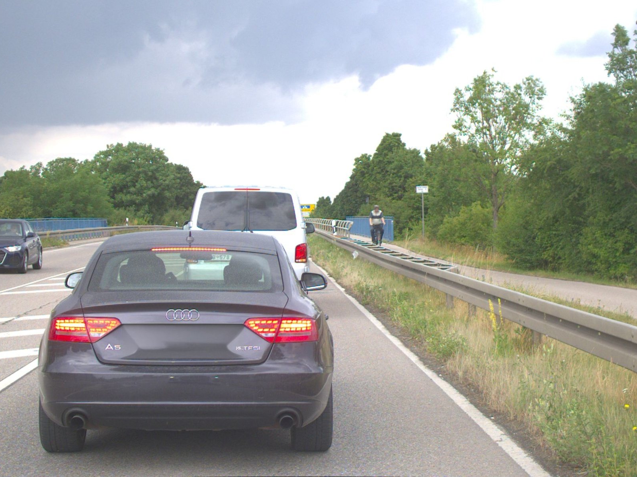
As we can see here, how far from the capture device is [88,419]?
761cm

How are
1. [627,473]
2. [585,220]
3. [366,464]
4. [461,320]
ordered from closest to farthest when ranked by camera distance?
1. [627,473]
2. [366,464]
3. [461,320]
4. [585,220]

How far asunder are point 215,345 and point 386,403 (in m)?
3.52

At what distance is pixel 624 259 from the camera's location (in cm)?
3292

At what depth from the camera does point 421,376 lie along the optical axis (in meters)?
13.0

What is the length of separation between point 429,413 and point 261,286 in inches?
118

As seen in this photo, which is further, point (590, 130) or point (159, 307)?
point (590, 130)

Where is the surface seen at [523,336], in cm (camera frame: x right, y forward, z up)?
(199, 1325, -95)

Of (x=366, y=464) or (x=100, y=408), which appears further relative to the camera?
(x=366, y=464)

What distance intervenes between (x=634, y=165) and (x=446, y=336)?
1764cm

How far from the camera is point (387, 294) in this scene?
76.5 feet

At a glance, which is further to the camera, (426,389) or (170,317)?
(426,389)

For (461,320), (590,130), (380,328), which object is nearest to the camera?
(461,320)

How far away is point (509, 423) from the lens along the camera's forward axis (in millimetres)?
9938

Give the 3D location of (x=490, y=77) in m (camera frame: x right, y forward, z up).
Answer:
(5.92, 47.15, 5.51)

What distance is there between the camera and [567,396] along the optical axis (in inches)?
386

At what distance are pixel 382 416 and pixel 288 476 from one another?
2446 mm

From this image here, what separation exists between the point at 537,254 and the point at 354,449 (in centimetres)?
3000

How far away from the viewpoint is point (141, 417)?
24.9 feet

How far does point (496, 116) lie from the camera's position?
45225mm

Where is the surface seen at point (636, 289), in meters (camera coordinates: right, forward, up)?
(6.57, 28.36, -1.05)

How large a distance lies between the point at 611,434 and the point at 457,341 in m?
6.06

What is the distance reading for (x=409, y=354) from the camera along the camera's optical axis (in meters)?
14.9
